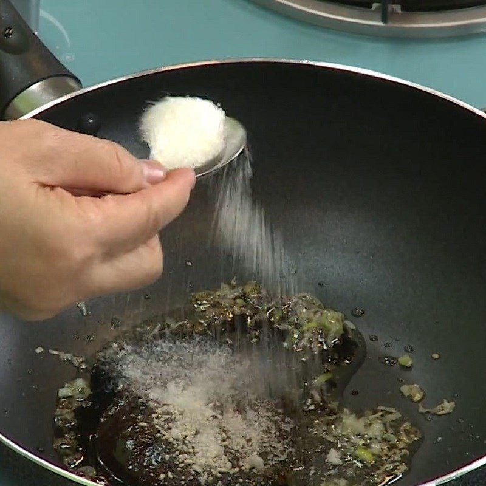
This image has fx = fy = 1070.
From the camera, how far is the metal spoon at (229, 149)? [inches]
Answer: 21.2 in.
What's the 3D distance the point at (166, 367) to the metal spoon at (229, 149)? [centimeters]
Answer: 11.8 cm.
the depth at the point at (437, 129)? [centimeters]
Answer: 56.6 cm.
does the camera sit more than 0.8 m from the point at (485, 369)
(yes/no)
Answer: No.
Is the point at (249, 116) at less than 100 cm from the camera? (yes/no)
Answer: Yes.
